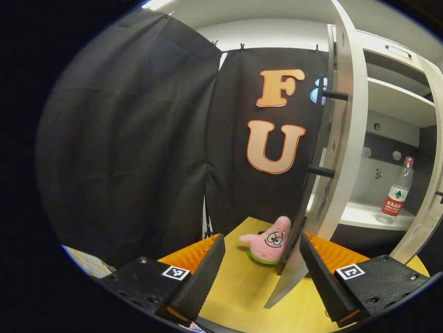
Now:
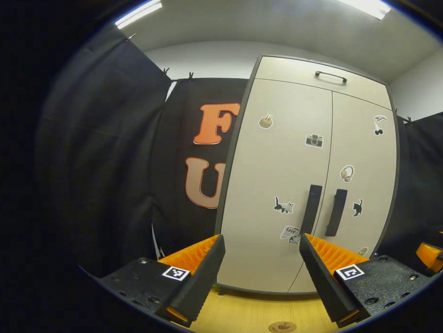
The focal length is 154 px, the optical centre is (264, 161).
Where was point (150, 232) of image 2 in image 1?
[201, 206]
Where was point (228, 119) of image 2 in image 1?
[292, 83]
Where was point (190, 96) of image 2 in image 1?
[245, 65]
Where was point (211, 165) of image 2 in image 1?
[277, 127]
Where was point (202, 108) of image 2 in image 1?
[262, 73]
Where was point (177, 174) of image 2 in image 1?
[236, 139]
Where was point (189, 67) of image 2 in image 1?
[241, 39]
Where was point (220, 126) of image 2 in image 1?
[284, 90]
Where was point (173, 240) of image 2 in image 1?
[226, 213]
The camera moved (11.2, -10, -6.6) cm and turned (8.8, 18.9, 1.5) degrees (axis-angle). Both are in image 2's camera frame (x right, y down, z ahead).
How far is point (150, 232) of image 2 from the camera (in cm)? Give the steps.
In image 1: (201, 206)
Lens distortion: too large to triangulate
Estimated depth: about 73.9 cm
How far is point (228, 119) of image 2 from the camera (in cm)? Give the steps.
In image 1: (292, 83)
Lens distortion: too large to triangulate
Estimated depth: about 94.8 cm
